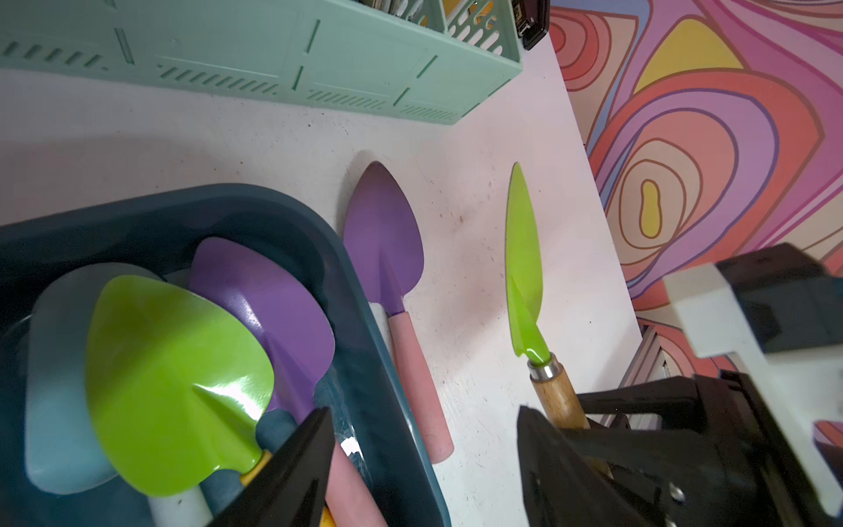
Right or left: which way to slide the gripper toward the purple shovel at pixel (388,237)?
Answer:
Left for the purple shovel at pixel (388,237).
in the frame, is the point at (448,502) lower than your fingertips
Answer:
Yes.
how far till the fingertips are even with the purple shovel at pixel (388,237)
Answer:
Around 15.9 centimetres to go.
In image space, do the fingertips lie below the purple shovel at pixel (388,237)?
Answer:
Yes.
